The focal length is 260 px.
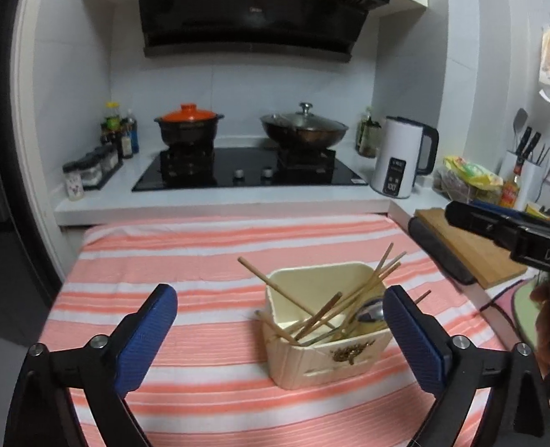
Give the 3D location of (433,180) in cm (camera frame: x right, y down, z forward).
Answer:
(60.3, -15.9, 84.3)

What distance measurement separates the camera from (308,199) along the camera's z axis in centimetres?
69.7

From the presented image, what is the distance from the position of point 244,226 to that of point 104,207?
15.59 inches

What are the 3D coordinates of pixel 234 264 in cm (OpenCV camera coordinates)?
(-8.5, 8.6, 53.1)

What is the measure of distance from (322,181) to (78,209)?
747 millimetres

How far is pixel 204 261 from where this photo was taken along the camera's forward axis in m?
0.530

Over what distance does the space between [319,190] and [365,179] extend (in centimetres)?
21.6

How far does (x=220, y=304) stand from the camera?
1.425 feet

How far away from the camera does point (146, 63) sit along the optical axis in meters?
0.864

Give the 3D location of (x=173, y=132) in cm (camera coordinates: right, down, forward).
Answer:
(-33.5, -29.7, 76.6)

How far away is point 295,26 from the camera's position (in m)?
0.780

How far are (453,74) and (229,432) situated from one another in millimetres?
1123

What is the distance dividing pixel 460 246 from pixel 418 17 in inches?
35.58

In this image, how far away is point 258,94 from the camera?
104.6 cm

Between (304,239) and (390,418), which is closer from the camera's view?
(390,418)

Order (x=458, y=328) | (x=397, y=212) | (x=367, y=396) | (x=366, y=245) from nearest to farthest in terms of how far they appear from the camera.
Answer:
(x=367, y=396) → (x=458, y=328) → (x=366, y=245) → (x=397, y=212)

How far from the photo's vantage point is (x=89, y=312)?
0.368 metres

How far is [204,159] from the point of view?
851 mm

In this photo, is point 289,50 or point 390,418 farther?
point 289,50

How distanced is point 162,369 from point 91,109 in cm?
93.7

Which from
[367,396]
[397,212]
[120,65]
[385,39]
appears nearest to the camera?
[367,396]

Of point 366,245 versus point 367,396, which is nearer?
point 367,396

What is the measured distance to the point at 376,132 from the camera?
1.079m
